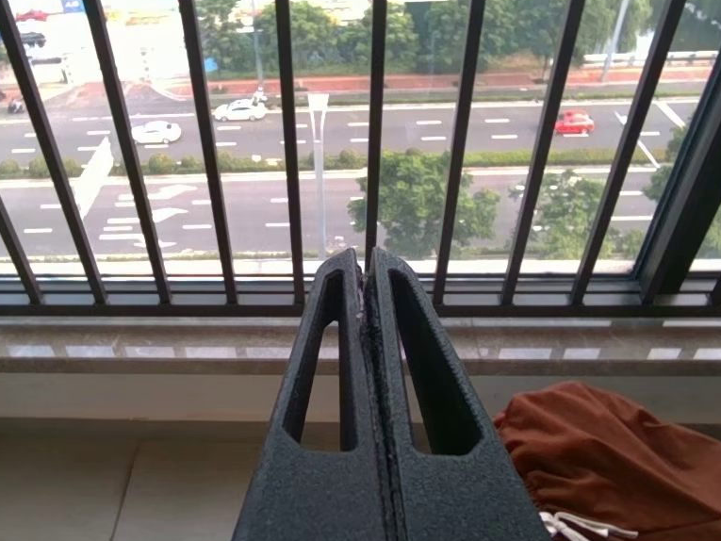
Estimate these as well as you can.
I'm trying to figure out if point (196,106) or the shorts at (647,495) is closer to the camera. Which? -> The shorts at (647,495), I think.
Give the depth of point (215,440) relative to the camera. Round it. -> The camera is 127 cm from point (215,440).
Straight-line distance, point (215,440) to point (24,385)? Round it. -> Close to 40 cm.
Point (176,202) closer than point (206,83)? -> no
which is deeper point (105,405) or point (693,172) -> Point (105,405), it's more distant.
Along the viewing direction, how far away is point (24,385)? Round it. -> 115 cm, roughly.
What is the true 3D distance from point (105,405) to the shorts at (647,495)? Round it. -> I'd say 96 cm.
